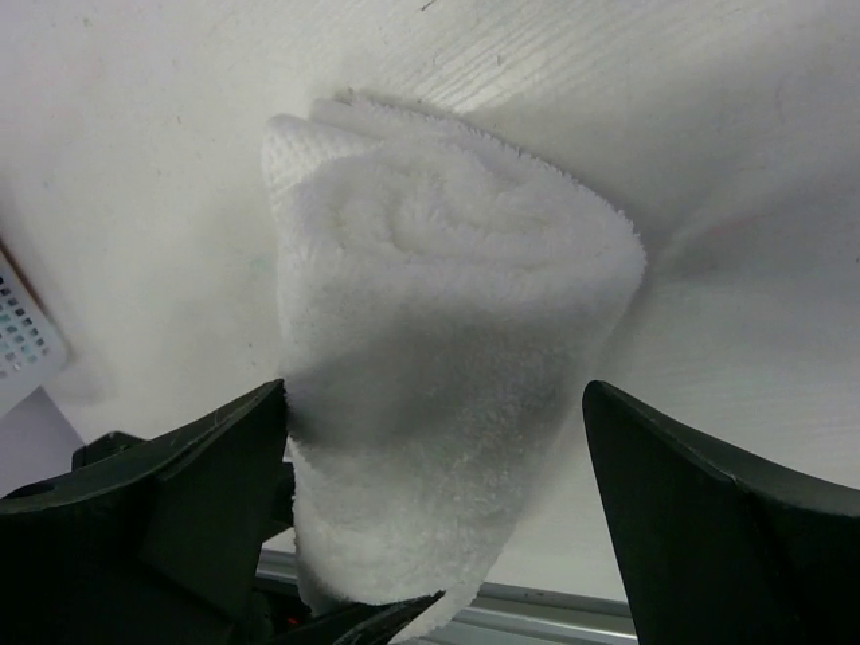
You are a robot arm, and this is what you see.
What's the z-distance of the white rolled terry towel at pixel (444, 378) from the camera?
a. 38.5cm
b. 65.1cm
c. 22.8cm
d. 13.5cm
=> d
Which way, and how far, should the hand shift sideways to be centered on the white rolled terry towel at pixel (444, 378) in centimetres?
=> Right: 0.2cm
